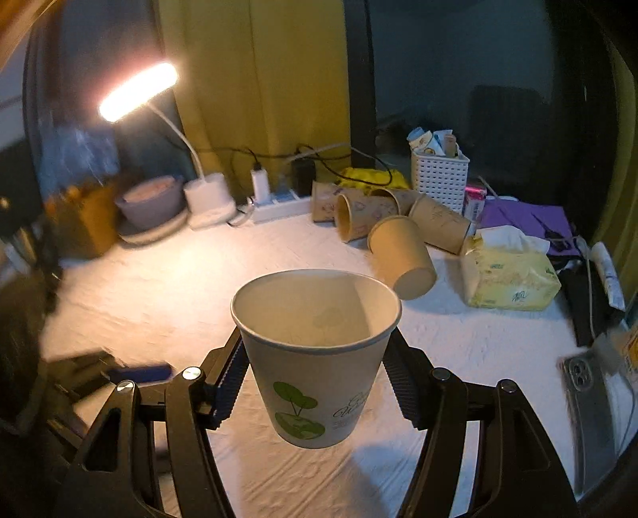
Point <296, 406> is how far from the camera?
Answer:
About 8.9 centimeters
Point <355, 208> is how far from the camera?
Answer:
About 32.8 centimeters
Point <382, 236> is how far from the camera?
Answer:
About 27.6 centimeters
Point <331, 130> is how far from the camera?
Answer:
About 41.5 centimeters
Point <188, 232> is how far from the camera?
Answer:
About 43.4 centimeters
